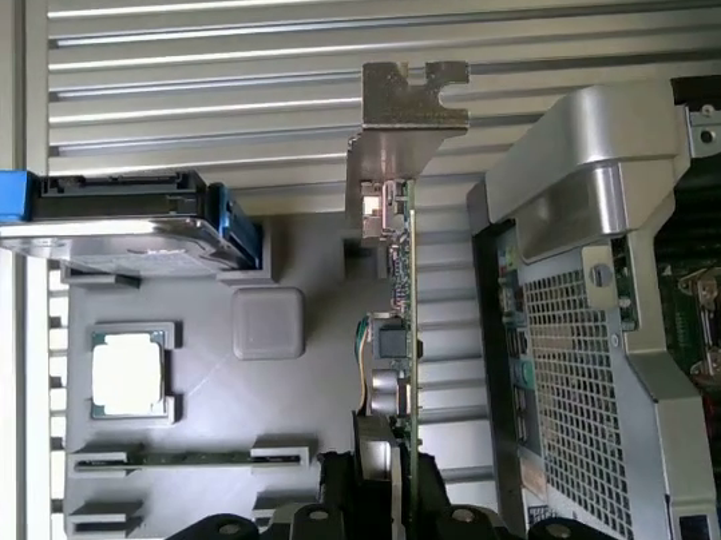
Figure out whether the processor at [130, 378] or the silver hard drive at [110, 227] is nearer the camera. silver hard drive
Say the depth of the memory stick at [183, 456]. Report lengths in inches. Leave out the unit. 12.9
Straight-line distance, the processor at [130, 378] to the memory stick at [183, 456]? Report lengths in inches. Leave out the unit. 2.4
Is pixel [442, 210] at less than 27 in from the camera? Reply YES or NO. YES.
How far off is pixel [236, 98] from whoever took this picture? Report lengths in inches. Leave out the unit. 14.6
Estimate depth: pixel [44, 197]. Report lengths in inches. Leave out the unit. 7.9
